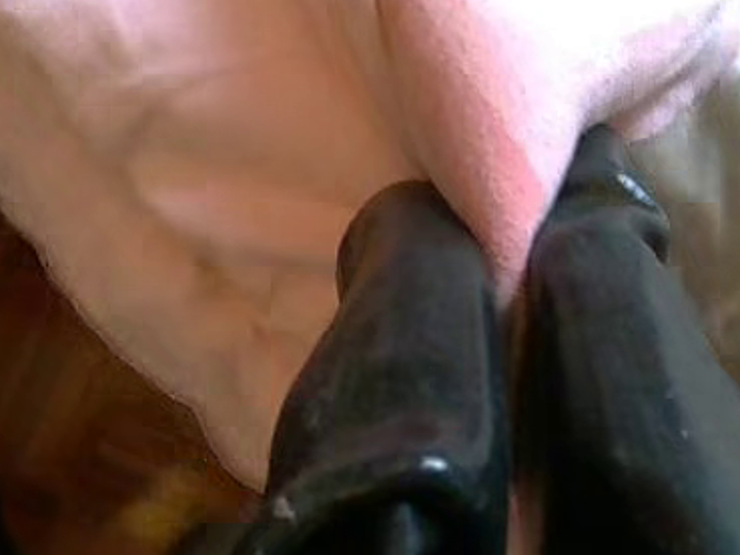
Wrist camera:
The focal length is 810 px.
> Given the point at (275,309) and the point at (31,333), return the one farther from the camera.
The point at (31,333)
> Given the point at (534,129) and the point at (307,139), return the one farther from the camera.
The point at (307,139)
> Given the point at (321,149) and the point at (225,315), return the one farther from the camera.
The point at (225,315)
